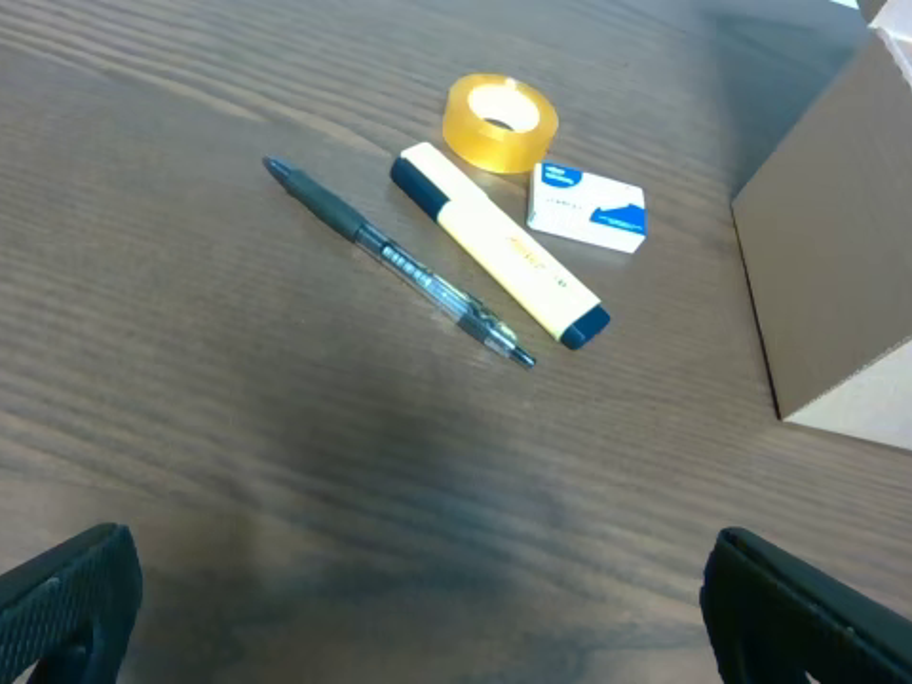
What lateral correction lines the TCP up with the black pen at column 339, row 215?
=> Left by 32 mm
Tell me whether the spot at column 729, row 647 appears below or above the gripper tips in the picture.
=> Below
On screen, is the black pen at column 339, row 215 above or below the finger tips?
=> Above
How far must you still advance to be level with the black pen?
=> About 181 mm
